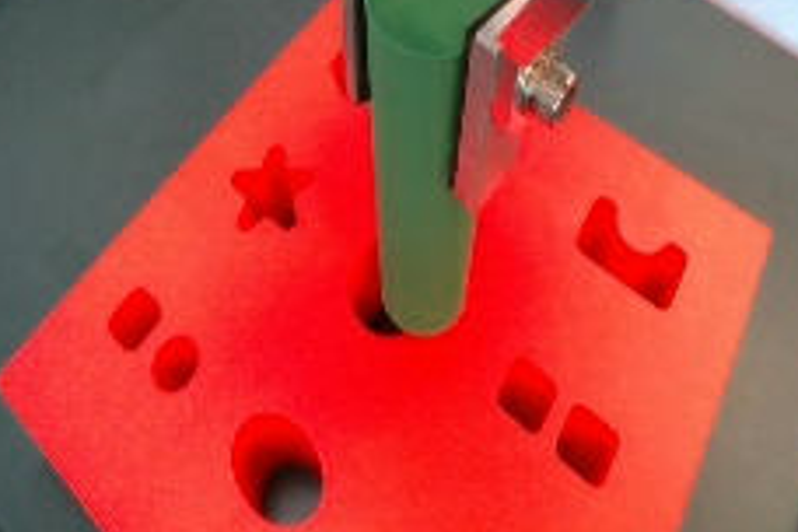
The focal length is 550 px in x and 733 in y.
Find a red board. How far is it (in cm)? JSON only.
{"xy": [530, 467], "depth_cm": 19.2}
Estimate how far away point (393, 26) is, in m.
0.12
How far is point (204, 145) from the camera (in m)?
0.26
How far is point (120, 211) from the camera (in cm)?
30.4
